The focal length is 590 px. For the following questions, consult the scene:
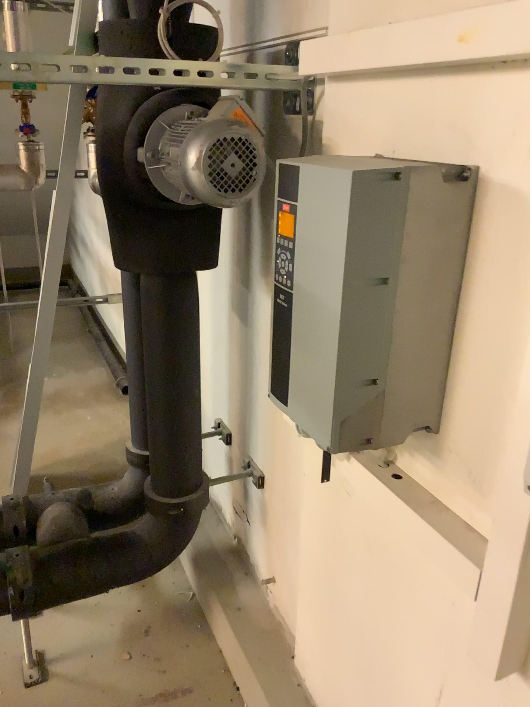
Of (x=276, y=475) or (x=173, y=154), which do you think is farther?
(x=276, y=475)

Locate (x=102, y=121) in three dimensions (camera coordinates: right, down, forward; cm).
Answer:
(-37, -51, 135)

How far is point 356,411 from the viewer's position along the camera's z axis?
0.88 metres

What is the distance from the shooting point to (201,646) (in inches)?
73.2

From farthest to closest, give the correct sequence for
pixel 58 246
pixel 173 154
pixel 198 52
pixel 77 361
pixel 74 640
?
1. pixel 77 361
2. pixel 58 246
3. pixel 74 640
4. pixel 198 52
5. pixel 173 154

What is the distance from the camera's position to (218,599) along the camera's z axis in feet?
6.29

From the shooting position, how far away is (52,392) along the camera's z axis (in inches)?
138

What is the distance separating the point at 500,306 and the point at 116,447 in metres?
2.45

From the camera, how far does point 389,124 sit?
0.96 metres

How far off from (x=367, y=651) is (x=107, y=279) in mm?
3000

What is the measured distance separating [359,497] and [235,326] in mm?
844

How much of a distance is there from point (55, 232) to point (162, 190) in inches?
46.0

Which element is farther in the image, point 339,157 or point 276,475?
point 276,475

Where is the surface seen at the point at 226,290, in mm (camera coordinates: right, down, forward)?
(-119, -177, 1864)

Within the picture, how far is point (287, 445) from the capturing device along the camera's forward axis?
1.55m

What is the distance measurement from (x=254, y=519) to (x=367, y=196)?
141 cm

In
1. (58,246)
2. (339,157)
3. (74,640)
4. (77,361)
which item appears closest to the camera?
(339,157)

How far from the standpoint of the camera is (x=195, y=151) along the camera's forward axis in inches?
41.1

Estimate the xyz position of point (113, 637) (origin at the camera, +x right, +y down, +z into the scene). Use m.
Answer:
(-0.48, 0.93, 1.87)

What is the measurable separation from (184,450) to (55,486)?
121cm

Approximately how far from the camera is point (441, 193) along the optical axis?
2.64 ft

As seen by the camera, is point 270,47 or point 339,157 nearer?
point 339,157

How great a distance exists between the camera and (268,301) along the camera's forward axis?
160 cm
